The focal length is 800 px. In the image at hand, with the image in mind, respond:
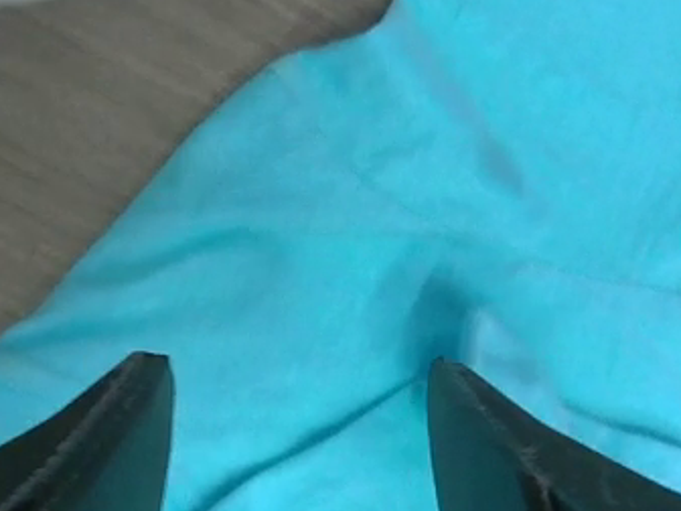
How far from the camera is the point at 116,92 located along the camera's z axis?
0.230 m

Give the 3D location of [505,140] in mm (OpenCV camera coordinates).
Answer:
(55, -38, 270)

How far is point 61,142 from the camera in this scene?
0.226 metres

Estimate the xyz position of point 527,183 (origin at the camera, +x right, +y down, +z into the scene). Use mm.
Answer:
(64, -24, 274)

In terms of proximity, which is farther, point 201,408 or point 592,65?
point 592,65

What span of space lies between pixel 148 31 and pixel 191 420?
0.116 metres

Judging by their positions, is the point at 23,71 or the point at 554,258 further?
the point at 554,258

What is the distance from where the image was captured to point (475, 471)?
10.8 cm

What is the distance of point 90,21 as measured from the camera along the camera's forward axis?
227 millimetres

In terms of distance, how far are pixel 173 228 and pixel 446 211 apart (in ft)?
0.294

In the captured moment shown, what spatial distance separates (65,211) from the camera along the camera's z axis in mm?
227

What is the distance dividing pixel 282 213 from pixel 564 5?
0.401 feet

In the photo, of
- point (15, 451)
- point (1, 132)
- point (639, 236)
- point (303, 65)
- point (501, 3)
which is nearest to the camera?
point (15, 451)

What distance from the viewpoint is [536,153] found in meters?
0.274

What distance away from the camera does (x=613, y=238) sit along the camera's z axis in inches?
11.25

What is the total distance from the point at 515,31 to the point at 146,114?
12.5cm

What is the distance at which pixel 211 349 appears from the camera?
241 millimetres

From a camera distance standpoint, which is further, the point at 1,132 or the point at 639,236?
the point at 639,236

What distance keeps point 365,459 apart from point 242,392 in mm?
47

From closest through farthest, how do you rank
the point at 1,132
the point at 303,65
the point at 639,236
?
the point at 1,132, the point at 303,65, the point at 639,236

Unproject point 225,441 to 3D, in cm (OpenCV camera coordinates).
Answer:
(-3.5, 5.7, 24.4)

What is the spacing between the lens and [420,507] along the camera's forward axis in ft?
0.861

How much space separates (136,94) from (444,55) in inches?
3.91
